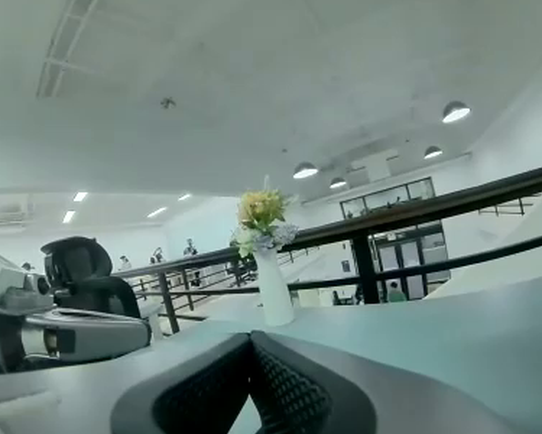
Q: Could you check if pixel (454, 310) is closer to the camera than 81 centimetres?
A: yes
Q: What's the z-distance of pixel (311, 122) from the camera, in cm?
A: Close to 451.4 centimetres.
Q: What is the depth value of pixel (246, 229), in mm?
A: Estimated at 653 millimetres.
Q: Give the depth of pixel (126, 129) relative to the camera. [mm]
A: The depth is 2734 millimetres.
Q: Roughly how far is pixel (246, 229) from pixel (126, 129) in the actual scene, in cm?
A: That's roughly 320.0 centimetres.
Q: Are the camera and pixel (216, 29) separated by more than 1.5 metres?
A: yes
